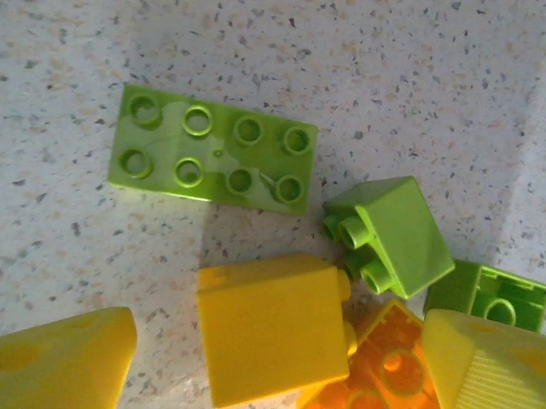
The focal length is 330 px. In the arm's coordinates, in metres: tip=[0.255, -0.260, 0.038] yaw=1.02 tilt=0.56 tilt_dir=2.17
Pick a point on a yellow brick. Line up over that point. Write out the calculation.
Yellow brick: pixel (273, 327)
Spot straight below the gripper: (277, 325)
Gap right in the picture ≈ -0.002 m
Gap up in the picture ≈ 0.002 m
Picture right, in the arm's axes = (cos(yaw), sin(yaw)) = (cos(1.02), sin(1.02)) = (0.523, 0.852)
Picture up, in the arm's axes = (-sin(yaw), cos(yaw)) = (-0.852, 0.523)
Move = gap right × picture right + gap up × picture up = -0.002 × (0.523, 0.852) + 0.002 × (-0.852, 0.523) = (-0.003, -0.001) m
New position = tip + move = (0.255, -0.260) + (-0.003, -0.001) = (0.252, -0.261) m
Length of the move = √((-0.003)² + (-0.001)²) = 0.003 m
Lined up already (within 0.02 m)? 0.003 < 0.02, so yes
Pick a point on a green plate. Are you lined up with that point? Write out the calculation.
Green plate: pixel (214, 155)
Spot straight below the gripper: (277, 325)
Gap right in the picture ≈ -0.017 m
Gap up in the picture ≈ 0.051 m
Picture right, in the arm's axes = (cos(yaw), sin(yaw)) = (cos(1.02), sin(1.02)) = (0.523, 0.852)
Picture up, in the arm's axes = (-sin(yaw), cos(yaw)) = (-0.852, 0.523)
Move = gap right × picture right + gap up × picture up = -0.017 × (0.523, 0.852) + 0.051 × (-0.852, 0.523) = (-0.052, 0.012) m
New position = tip + move = (0.255, -0.260) + (-0.052, 0.012) = (0.203, -0.248) m
Length of the move = √((-0.052)² + 0.012²) = 0.053 m
Lined up (within 0.02 m)? 0.053 ≥ 0.02, so no
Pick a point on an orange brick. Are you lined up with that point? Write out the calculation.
Orange brick: pixel (388, 367)
Spot straight below the gripper: (277, 325)
Gap right in the picture ≈ 0.035 m
Gap up in the picture ≈ -0.015 m
Picture right, in the arm's axes = (cos(yaw), sin(yaw)) = (cos(1.02), sin(1.02)) = (0.523, 0.852)
Picture up, in the arm's axes = (-sin(yaw), cos(yaw)) = (-0.852, 0.523)
Move = gap right × picture right + gap up × picture up = 0.035 × (0.523, 0.852) + (-0.015) × (-0.852, 0.523) = (0.031, 0.022) m
New position = tip + move = (0.255, -0.260) + (0.031, 0.022) = (0.286, -0.238) m
Length of the move = √(0.031² + 0.022²) = 0.038 m
Lined up (within 0.02 m)? 0.038 ≥ 0.02, so no
